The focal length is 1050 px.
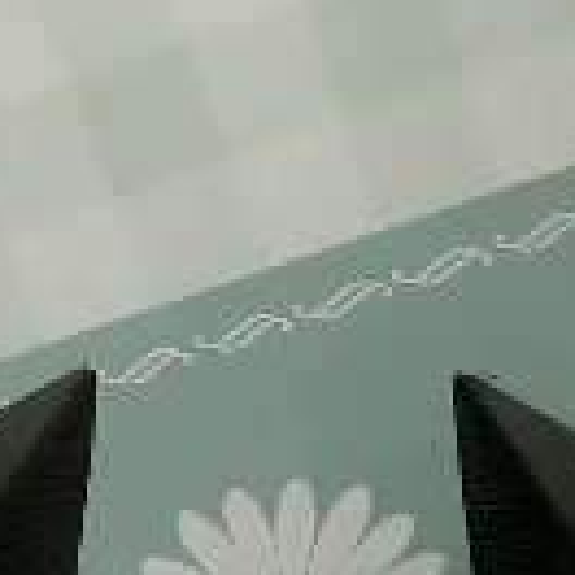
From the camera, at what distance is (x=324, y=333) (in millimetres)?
346

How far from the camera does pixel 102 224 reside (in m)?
0.33

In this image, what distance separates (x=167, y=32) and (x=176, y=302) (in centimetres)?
8.7

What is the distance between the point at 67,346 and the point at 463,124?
0.483 feet

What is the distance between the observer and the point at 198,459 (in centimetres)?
35.8

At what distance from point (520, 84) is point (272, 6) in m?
0.08

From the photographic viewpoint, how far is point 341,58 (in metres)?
0.32

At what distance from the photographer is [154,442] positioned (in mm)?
356

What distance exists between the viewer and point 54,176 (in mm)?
330

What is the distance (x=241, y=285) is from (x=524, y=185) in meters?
0.10

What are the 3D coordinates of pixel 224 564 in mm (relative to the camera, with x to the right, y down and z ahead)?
(-22, 97, 370)

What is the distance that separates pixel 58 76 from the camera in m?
0.32

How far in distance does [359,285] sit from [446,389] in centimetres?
4.7

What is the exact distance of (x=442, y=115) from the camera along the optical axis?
325 mm

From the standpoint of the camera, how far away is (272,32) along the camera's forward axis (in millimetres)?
317

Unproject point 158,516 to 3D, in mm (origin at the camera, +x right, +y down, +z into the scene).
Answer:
(-44, 79, 364)

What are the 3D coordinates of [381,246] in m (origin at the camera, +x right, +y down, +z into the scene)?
(0.030, -0.013, 0.337)

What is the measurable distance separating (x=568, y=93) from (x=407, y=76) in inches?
1.99
